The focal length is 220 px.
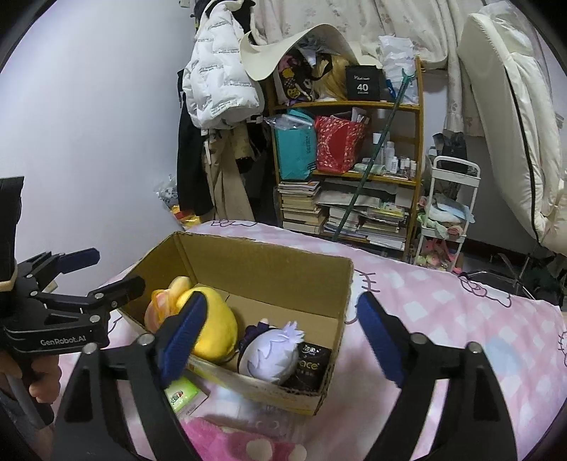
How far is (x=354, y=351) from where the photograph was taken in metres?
0.235

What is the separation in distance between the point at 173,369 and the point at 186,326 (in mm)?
21

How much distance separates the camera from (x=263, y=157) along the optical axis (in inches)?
46.56

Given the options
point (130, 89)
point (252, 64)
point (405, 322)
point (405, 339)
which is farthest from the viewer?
point (130, 89)

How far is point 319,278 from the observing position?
243mm

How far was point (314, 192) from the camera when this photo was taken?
40.30 inches

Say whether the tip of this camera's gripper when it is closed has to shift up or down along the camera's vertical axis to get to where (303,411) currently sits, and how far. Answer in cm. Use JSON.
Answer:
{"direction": "down", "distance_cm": 13.1}

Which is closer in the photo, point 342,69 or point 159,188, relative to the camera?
point 342,69

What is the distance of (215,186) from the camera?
1.099 meters

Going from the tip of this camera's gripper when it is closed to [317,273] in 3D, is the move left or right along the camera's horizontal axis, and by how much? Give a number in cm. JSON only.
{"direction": "right", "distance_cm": 3.8}

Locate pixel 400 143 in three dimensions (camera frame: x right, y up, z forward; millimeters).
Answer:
(597, 464, 917)

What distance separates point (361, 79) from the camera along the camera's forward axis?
685 mm

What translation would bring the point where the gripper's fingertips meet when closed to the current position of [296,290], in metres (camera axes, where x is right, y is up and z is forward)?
(0.017, -0.033, 0.139)

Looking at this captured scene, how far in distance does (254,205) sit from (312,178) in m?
0.394

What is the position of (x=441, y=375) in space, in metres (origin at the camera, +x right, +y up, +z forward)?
(0.059, -0.052, 0.052)

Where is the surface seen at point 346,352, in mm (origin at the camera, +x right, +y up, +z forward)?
(80, -145, 236)

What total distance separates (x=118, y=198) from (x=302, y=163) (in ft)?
3.184

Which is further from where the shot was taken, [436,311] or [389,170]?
[389,170]

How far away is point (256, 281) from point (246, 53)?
96.6 centimetres

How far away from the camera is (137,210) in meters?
1.028

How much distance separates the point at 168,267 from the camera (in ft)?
0.929

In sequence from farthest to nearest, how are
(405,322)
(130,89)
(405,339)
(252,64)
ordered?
1. (130,89)
2. (252,64)
3. (405,322)
4. (405,339)

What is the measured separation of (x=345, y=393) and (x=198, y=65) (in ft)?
3.389

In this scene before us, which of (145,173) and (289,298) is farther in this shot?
(145,173)

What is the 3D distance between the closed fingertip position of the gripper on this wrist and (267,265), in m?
0.134

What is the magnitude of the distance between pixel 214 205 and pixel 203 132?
0.401 meters

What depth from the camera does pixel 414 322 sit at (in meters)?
0.255
